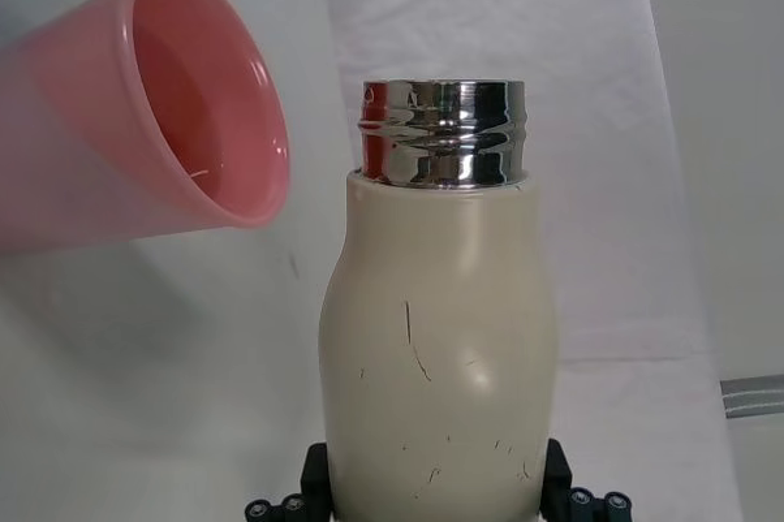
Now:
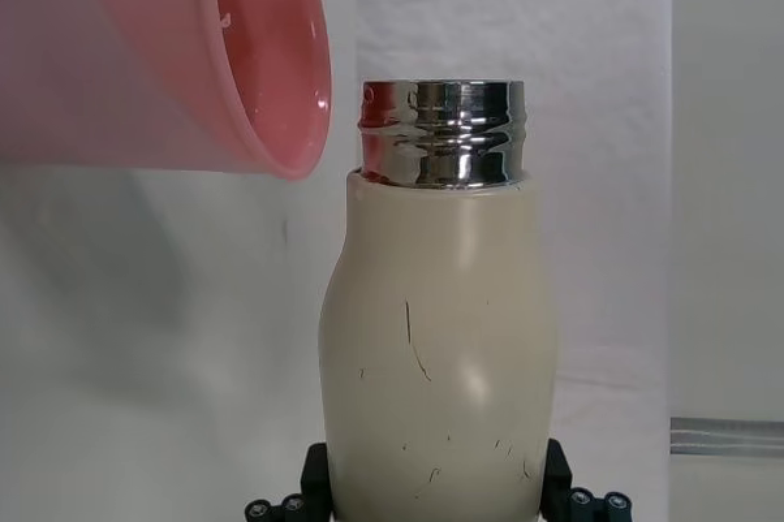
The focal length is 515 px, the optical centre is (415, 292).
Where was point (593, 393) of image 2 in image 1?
[631, 370]
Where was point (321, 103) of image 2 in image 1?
[278, 149]
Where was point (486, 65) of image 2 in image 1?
[472, 67]
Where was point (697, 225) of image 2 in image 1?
[716, 181]
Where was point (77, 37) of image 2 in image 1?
[35, 139]
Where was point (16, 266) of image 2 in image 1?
[33, 345]
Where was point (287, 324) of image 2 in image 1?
[309, 352]
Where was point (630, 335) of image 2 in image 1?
[660, 305]
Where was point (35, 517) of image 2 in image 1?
out of view
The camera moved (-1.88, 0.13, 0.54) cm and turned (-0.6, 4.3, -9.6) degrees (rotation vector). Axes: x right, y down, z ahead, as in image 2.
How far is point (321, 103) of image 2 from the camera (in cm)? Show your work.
Same point in image 1: (278, 149)
Lens distortion: small
Without the rotation = (278, 149) rotated by (0.6, -4.3, 9.6) degrees = (263, 115)
Parallax in x = 263 - 321 = -58 px
Pixels from centre = 263 - 415 = -152 px
Depth = (focal length * move right - pixels from centre * move ahead) / parallax = (515 * (-1.88) - (-152) * 0.54) / (-58) = (-968.2 - (-82.08)) / (-58) = -886.12 / (-58) = 15.3 cm
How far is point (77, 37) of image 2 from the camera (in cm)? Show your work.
Same point in image 1: (35, 139)
Lens distortion: small
Without the rotation = (35, 139) rotated by (0.6, -4.3, 9.6) degrees = (4, 55)
Parallax in x = 4 - 77 = -73 px
Pixels from centre = 4 - 415 = -411 px
Depth = (focal length * move right - pixels from centre * move ahead) / parallax = (515 * (-1.88) - (-411) * 0.54) / (-73) = (-968.2 - (-221.94)) / (-73) = -746.26 / (-73) = 10.2 cm
